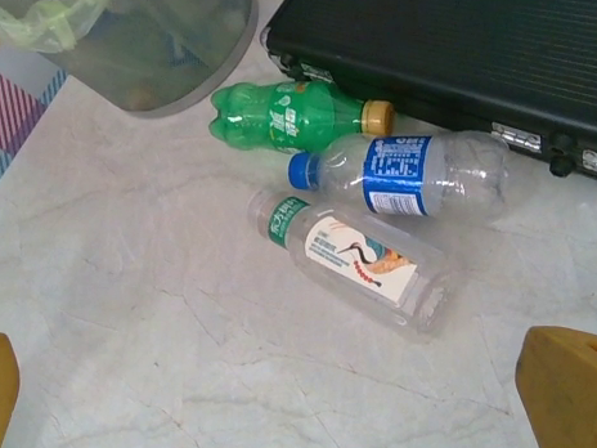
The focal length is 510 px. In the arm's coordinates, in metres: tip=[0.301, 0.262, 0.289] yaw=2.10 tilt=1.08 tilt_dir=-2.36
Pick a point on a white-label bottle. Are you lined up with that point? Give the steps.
White-label bottle: pixel (360, 259)
Going straight down, the gripper lands at: (462, 443)
Offset right in the image ≈ -0.033 m
Offset up in the image ≈ 0.102 m
Image right, in the arm's axes = (cos(yaw), sin(yaw)) = (cos(2.10), sin(2.10)) = (-0.505, 0.863)
Image up, in the arm's axes = (-sin(yaw), cos(yaw)) = (-0.863, -0.505)
Move = offset right · image right + offset up · image up = -0.033 · (-0.505, 0.863) + 0.102 · (-0.863, -0.505) = (-0.071, -0.080) m
Target = tip + move = (0.301, 0.262) + (-0.071, -0.080) = (0.230, 0.182) m
Length of the move = √((-0.071)² + (-0.080)²) = 0.107 m
Lined up (within 0.02 m)? 0.107 ≥ 0.02, so no
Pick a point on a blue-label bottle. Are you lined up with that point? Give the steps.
Blue-label bottle: pixel (399, 171)
Going straight down, the gripper lands at: (462, 443)
Offset right in the image ≈ 0.000 m
Offset up in the image ≈ 0.159 m
Image right, in the arm's axes = (cos(yaw), sin(yaw)) = (cos(2.10), sin(2.10)) = (-0.505, 0.863)
Image up, in the arm's axes = (-sin(yaw), cos(yaw)) = (-0.863, -0.505)
Move = offset right · image right + offset up · image up = 0.000 · (-0.505, 0.863) + 0.159 · (-0.863, -0.505) = (-0.137, -0.080) m
Target = tip + move = (0.301, 0.262) + (-0.137, -0.080) = (0.164, 0.182) m
Length of the move = √((-0.137)² + (-0.080)²) = 0.159 m
Lined up (within 0.02 m)? 0.159 ≥ 0.02, so no
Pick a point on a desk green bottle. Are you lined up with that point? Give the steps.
Desk green bottle: pixel (290, 113)
Going straight down, the gripper lands at: (462, 443)
Offset right in the image ≈ -0.075 m
Offset up in the image ≈ 0.233 m
Image right, in the arm's axes = (cos(yaw), sin(yaw)) = (cos(2.10), sin(2.10)) = (-0.505, 0.863)
Image up, in the arm's axes = (-sin(yaw), cos(yaw)) = (-0.863, -0.505)
Move = offset right · image right + offset up · image up = -0.075 · (-0.505, 0.863) + 0.233 · (-0.863, -0.505) = (-0.163, -0.182) m
Target = tip + move = (0.301, 0.262) + (-0.163, -0.182) = (0.138, 0.080) m
Length of the move = √((-0.163)² + (-0.182)²) = 0.244 m
Lined up (within 0.02 m)? 0.244 ≥ 0.02, so no
